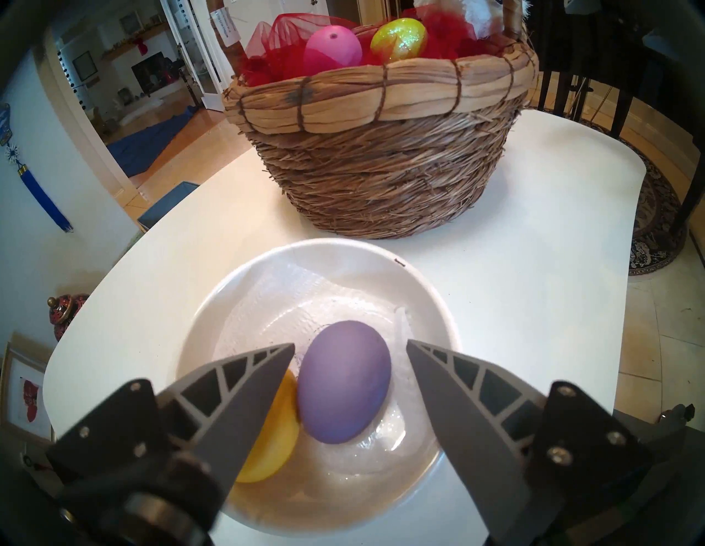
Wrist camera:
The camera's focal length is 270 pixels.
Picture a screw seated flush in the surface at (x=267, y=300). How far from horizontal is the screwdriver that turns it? 18 deg
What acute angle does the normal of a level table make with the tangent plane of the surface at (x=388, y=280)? 23 deg
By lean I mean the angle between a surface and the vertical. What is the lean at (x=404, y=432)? 74 deg
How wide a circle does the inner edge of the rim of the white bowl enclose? 129mm
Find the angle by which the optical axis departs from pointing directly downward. 38 deg
